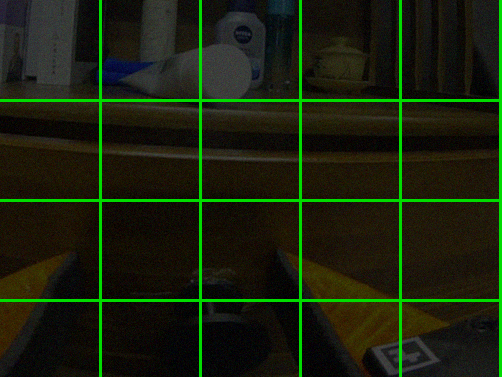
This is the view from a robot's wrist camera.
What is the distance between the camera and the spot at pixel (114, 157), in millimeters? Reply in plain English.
The distance between the lens and the spot at pixel (114, 157) is 131 mm.

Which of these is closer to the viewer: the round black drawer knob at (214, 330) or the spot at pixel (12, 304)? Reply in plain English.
Of the round black drawer knob at (214, 330) and the spot at pixel (12, 304), the lower depth value goes to the spot at pixel (12, 304).

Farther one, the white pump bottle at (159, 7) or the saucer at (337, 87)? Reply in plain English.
Checking the white pump bottle at (159, 7) against the saucer at (337, 87), the farther from the camera turns out to be the saucer.

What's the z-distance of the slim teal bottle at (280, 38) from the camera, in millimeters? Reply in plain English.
Along the camera's viewing axis, the slim teal bottle at (280, 38) is 444 mm out.

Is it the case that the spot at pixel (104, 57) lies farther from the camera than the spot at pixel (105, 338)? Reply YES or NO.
YES

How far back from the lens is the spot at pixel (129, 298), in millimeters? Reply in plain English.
The distance between the camera and the spot at pixel (129, 298) comes out to 155 mm.

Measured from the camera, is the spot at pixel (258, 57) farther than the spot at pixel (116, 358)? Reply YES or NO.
YES

